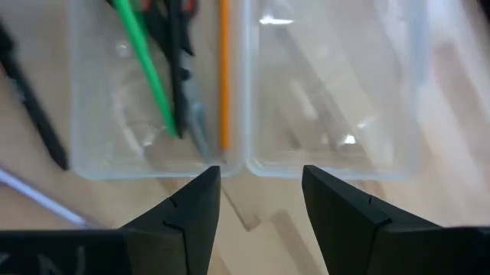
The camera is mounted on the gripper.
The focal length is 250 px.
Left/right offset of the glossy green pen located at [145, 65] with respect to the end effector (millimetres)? 91 millimetres to the left
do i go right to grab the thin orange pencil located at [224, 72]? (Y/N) N
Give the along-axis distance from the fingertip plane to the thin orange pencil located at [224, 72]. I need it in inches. 5.4 inches
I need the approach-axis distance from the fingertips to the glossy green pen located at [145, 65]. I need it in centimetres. 11.4 centimetres
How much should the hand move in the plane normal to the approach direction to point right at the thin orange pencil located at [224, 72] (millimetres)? 29 millimetres to the left, then 32 millimetres up
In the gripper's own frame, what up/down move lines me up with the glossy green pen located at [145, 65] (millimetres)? 41 millimetres up
